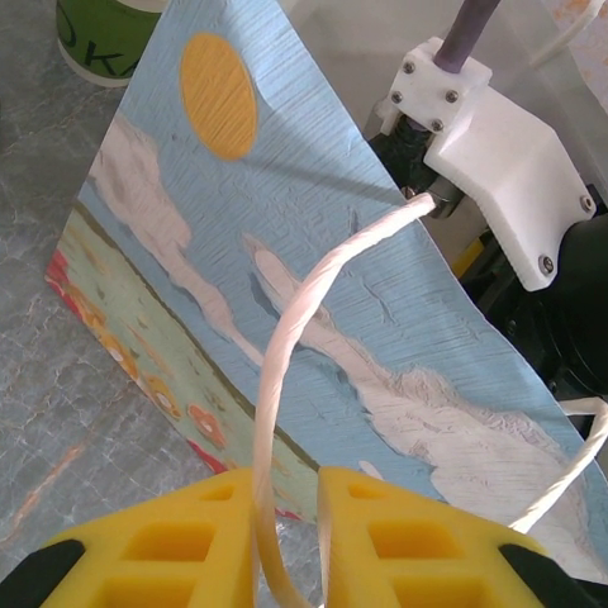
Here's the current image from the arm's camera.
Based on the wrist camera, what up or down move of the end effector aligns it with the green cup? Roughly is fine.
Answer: 0.09 metres up.
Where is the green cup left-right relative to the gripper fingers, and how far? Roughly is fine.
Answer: 0.12 metres left.
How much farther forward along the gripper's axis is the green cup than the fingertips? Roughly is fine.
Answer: Roughly 0.29 metres.
